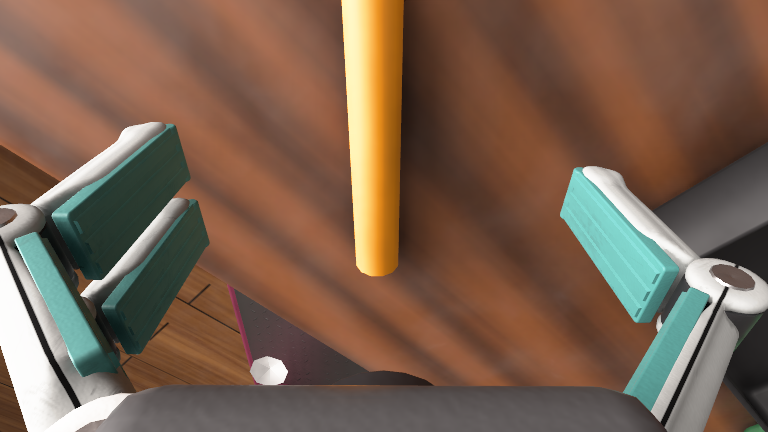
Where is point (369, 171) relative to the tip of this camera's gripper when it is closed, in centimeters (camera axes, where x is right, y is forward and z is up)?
(-0.5, 2.1, 0.8)

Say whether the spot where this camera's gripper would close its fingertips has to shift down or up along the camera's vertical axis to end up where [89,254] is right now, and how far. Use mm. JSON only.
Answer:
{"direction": "down", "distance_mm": 17}

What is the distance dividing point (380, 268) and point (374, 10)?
0.10 m

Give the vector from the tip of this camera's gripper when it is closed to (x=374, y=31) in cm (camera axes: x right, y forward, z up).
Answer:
(-0.2, -0.7, 4.8)

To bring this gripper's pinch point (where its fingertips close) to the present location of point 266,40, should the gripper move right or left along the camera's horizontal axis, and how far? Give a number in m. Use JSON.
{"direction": "left", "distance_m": 0.041}

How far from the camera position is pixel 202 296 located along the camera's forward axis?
1.31 m

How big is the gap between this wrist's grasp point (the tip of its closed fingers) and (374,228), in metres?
0.04

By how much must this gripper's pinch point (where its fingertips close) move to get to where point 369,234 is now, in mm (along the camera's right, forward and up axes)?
(-5, 38, -16)

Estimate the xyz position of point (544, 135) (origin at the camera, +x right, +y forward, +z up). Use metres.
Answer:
(0.065, 0.166, 0.033)

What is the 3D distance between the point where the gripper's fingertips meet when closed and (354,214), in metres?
0.04

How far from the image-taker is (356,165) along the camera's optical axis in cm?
15.5

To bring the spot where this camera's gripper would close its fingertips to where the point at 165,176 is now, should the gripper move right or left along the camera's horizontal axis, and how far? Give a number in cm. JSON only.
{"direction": "left", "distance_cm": 6.0}

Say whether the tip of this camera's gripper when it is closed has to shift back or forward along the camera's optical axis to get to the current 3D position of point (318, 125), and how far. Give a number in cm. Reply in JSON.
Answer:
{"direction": "forward", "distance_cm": 3.1}

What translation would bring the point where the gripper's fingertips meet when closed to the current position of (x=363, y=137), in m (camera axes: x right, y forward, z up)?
(-0.006, 0.014, 0.020)

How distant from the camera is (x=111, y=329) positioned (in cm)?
10.4

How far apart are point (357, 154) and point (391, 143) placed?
0.044 feet

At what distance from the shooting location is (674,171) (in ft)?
0.57

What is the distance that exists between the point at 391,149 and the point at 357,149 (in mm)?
13

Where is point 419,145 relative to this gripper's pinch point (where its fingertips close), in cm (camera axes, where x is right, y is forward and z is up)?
(1.6, 3.6, 2.1)

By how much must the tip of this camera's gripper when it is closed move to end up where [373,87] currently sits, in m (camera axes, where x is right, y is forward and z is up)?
(-0.003, 0.003, 0.034)
